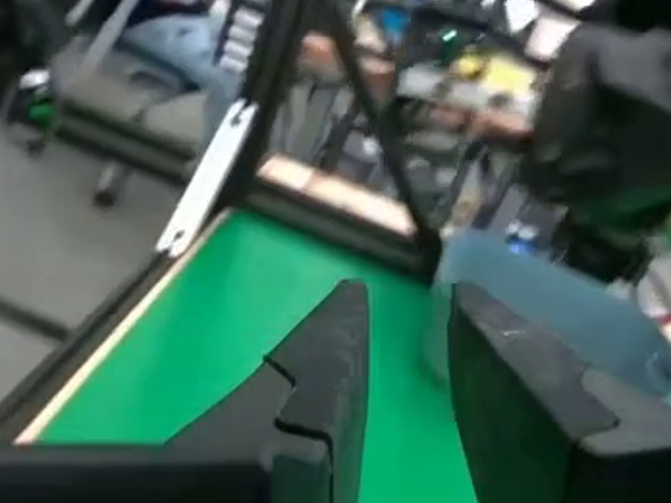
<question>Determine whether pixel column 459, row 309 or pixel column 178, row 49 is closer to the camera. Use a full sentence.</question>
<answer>Between pixel column 459, row 309 and pixel column 178, row 49, the one closer to the camera is pixel column 459, row 309.</answer>
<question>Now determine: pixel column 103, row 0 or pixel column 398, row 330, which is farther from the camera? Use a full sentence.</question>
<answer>Between pixel column 103, row 0 and pixel column 398, row 330, the object deeper in the scene is pixel column 103, row 0.</answer>
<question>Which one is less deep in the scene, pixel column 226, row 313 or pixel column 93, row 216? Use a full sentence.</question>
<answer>When pixel column 226, row 313 and pixel column 93, row 216 are compared by distance to the camera, the closer is pixel column 226, row 313.</answer>
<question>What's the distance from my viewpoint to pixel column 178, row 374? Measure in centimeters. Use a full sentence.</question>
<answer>Pixel column 178, row 374 appears at a camera distance of 40.0 cm.</answer>
